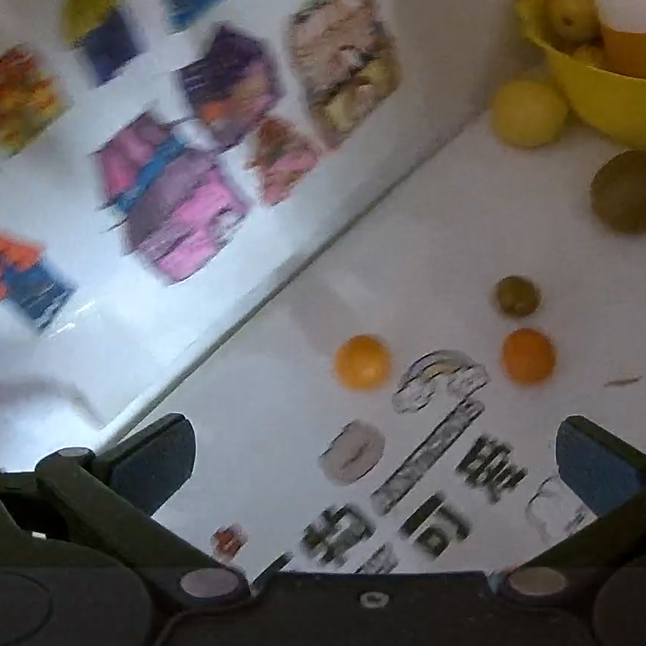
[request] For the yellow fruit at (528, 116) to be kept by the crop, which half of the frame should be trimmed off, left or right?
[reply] left
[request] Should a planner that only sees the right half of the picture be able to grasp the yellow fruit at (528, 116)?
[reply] yes
